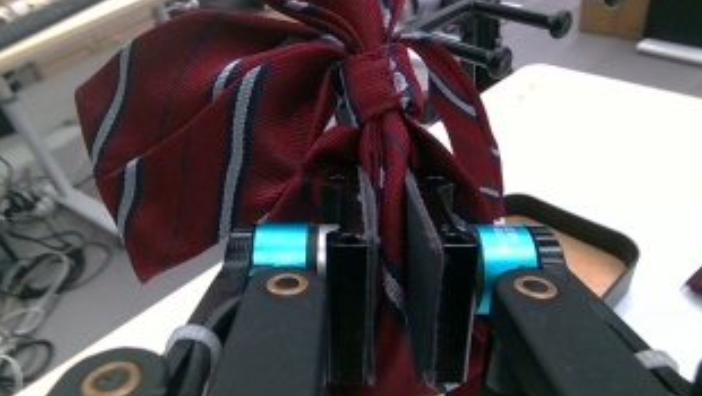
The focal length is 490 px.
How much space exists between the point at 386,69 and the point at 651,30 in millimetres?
2261

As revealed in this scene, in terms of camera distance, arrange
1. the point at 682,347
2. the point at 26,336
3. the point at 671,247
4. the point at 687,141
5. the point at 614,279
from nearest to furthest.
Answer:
the point at 682,347 < the point at 614,279 < the point at 671,247 < the point at 687,141 < the point at 26,336

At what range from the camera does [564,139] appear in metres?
0.465

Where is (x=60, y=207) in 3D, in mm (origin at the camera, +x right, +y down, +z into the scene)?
(-1026, 32, 1694)

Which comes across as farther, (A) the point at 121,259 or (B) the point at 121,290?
(A) the point at 121,259

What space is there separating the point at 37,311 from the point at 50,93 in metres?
0.672

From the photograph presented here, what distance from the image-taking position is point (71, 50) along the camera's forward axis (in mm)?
1930

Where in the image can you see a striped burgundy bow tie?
(309, 107)

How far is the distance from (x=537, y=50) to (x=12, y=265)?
2.097 metres

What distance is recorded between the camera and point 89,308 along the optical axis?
131.2 centimetres

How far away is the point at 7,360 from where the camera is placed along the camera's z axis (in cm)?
118.8

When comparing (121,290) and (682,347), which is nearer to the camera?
(682,347)

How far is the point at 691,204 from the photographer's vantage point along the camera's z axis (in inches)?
14.68

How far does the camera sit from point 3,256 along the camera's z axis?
1.390 m

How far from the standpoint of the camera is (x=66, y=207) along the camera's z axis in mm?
1655

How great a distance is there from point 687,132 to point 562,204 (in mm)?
183

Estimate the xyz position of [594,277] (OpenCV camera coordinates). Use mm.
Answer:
(159, 52, 326)

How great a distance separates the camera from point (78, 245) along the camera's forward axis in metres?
1.527
